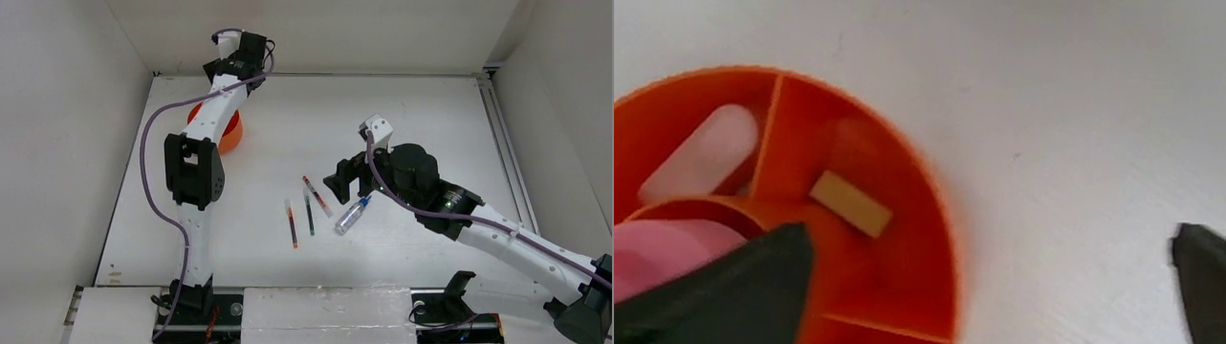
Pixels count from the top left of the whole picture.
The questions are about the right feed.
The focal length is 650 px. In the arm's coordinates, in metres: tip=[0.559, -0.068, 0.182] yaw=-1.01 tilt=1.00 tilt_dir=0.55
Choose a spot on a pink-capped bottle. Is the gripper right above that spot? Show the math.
Pink-capped bottle: pixel (639, 256)
Spot straight below the gripper: (996, 237)
Gap right in the image ≈ -0.084 m
Gap up in the image ≈ -0.004 m
Image right, in the arm's axes = (cos(yaw), sin(yaw)) = (cos(-1.01), sin(-1.01)) = (0.532, -0.847)
Image up, in the arm's axes = (-sin(yaw), cos(yaw)) = (0.847, 0.532)
Move = gap right × image right + gap up × image up = -0.084 × (0.532, -0.847) + (-0.004) × (0.847, 0.532) = (-0.048, 0.069) m
Goal = tip + move = (0.559, -0.068) + (-0.048, 0.069) = (0.511, 0.001) m
Length of the move = √((-0.048)² + 0.069²) = 0.084 m
Lined up (within 0.02 m)? 0.084 ≥ 0.02, so no
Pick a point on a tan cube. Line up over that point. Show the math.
Tan cube: pixel (850, 203)
Spot straight below the gripper: (996, 237)
Gap right in the image ≈ -0.054 m
Gap up in the image ≈ 0.013 m
Image right, in the arm's axes = (cos(yaw), sin(yaw)) = (cos(-1.01), sin(-1.01)) = (0.532, -0.847)
Image up, in the arm's axes = (-sin(yaw), cos(yaw)) = (0.847, 0.532)
Move = gap right × image right + gap up × image up = -0.054 × (0.532, -0.847) + 0.013 × (0.847, 0.532) = (-0.018, 0.053) m
Goal = tip + move = (0.559, -0.068) + (-0.018, 0.053) = (0.541, -0.015) m
Length of the move = √((-0.018)² + 0.053²) = 0.056 m
Already lined up (within 0.02 m)? 0.056 ≥ 0.02, so no
